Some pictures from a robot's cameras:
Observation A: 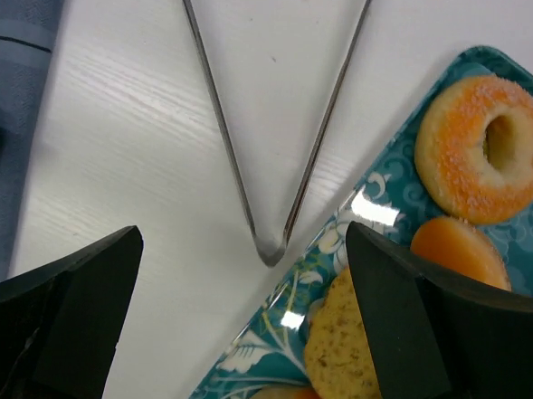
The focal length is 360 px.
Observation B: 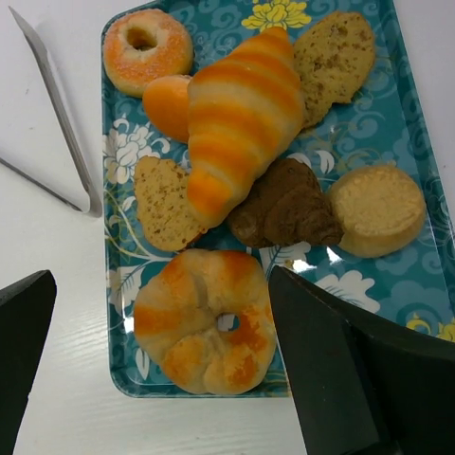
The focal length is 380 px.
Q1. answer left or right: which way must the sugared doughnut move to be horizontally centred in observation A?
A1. Left

